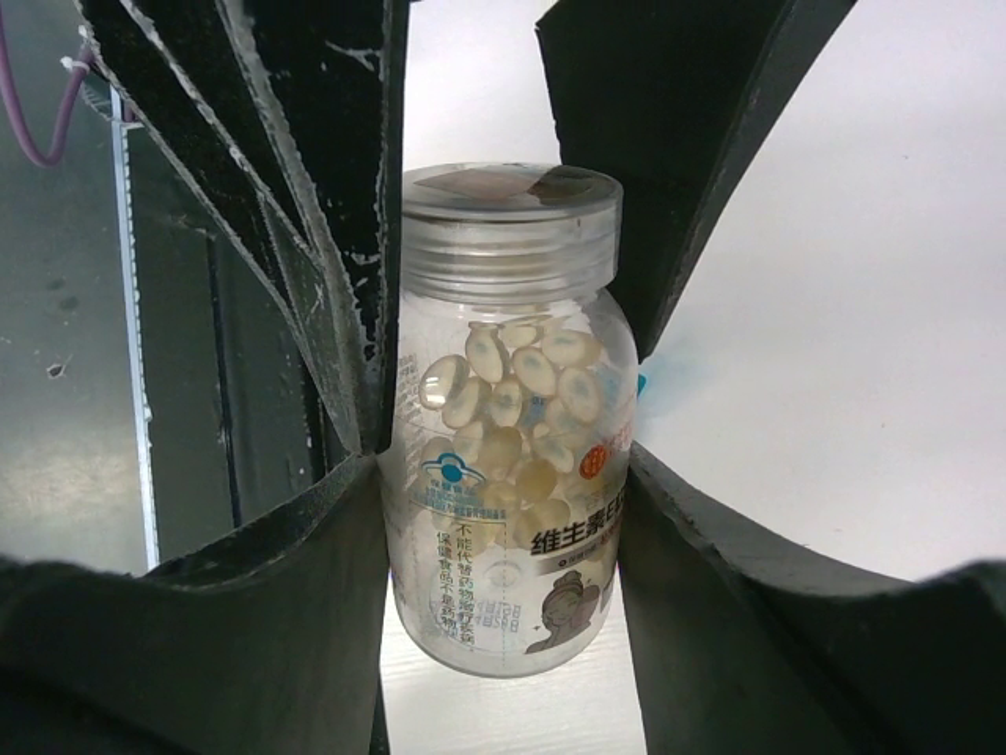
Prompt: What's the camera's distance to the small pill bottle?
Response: About 10.0 cm from the camera.

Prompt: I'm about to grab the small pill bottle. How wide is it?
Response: 4.3 cm wide.

